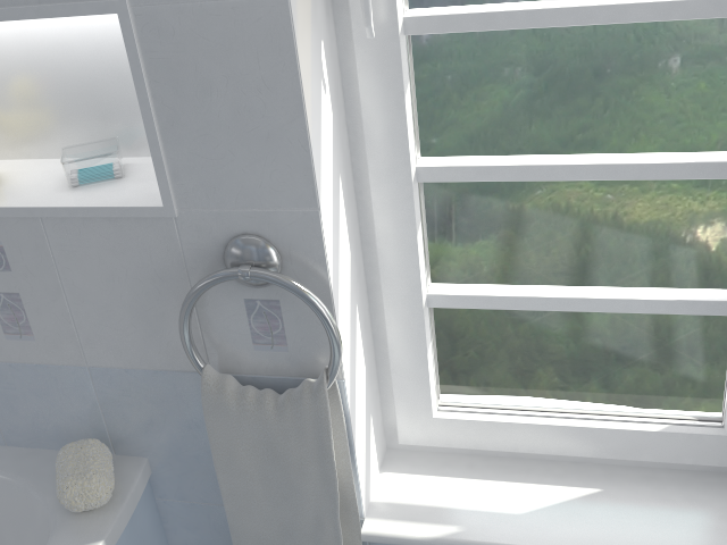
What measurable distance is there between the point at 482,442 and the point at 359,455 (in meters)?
0.28

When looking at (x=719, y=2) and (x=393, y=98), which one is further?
(x=393, y=98)

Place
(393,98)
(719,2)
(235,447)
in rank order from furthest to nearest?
(235,447) → (393,98) → (719,2)

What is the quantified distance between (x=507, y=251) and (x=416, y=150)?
0.24 meters

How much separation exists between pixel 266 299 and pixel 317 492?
38 centimetres

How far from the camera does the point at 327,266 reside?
1.64 meters

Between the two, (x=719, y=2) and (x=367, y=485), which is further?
(x=367, y=485)

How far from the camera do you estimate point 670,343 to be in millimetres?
1811

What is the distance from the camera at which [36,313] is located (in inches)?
72.2

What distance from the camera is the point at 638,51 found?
61.6 inches

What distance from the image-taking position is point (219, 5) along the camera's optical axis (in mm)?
1450

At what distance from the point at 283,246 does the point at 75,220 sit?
37cm

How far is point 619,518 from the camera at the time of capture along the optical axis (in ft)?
6.09

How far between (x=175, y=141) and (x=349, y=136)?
0.32 meters

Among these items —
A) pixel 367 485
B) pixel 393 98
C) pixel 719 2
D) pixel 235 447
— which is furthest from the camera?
pixel 367 485

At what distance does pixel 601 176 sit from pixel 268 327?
604mm

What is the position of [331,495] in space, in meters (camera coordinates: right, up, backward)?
(-0.06, -0.40, -1.79)

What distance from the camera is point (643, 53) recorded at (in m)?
1.57

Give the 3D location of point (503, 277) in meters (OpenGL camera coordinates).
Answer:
(0.25, -0.01, -1.82)

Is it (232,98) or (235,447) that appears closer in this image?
(232,98)

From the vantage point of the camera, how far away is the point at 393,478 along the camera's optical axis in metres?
2.01

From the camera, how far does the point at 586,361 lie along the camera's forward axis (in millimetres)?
1869

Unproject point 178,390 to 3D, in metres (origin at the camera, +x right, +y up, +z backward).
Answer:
(-0.34, -0.22, -1.85)
